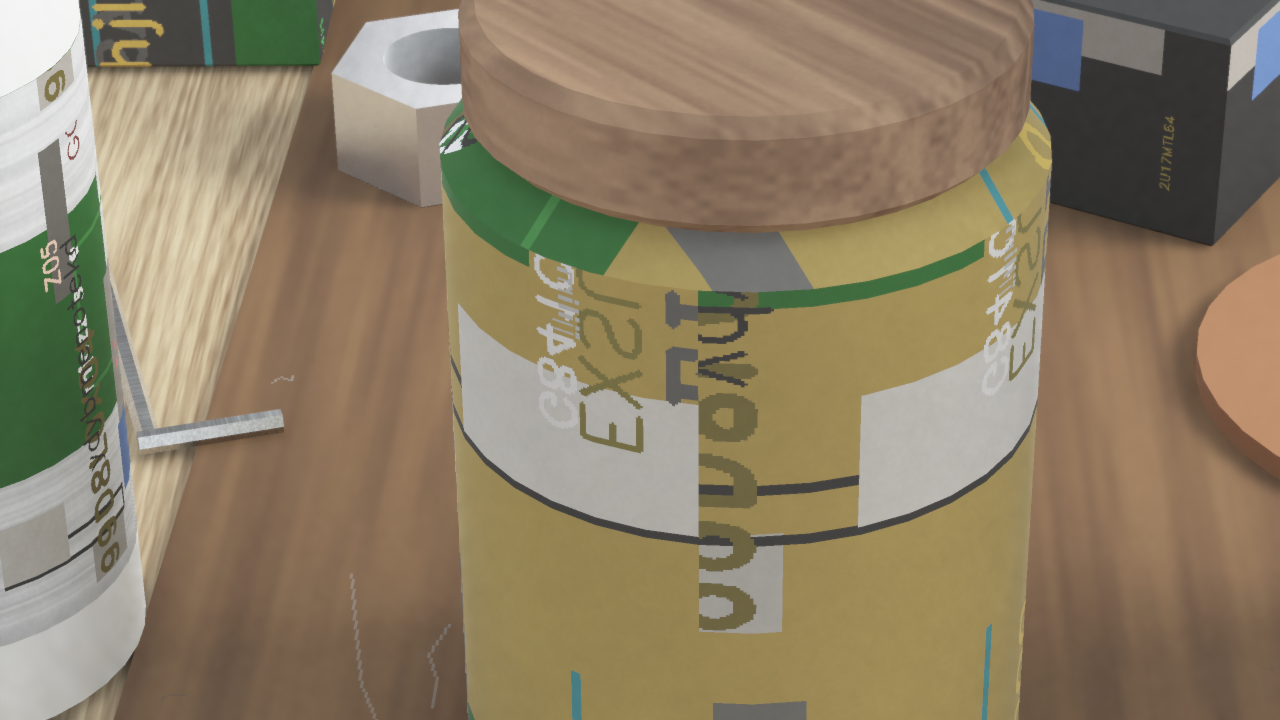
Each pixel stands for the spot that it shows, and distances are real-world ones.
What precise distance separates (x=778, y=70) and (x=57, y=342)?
0.388 feet

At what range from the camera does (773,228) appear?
1.222ft

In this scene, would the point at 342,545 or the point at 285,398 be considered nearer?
the point at 342,545

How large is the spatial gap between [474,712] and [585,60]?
0.336 ft

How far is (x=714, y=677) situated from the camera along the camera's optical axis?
15.78 inches

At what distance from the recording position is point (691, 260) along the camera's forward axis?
1.225ft

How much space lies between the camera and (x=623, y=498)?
39.1 cm

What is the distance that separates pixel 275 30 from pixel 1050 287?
17.0 centimetres

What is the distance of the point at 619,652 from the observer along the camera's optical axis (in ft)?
1.32

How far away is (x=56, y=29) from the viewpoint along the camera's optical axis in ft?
1.39

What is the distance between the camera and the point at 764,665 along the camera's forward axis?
399mm

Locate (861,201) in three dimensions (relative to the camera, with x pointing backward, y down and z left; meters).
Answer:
(-0.372, -0.018, -0.025)

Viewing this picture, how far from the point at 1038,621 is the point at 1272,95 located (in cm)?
14.4

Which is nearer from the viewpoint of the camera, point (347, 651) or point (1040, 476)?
point (347, 651)

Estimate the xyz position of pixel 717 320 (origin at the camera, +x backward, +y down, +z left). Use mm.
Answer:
(-374, -5, -9)

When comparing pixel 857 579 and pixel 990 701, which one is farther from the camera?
pixel 990 701

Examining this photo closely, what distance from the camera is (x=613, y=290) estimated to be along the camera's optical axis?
1.234 ft
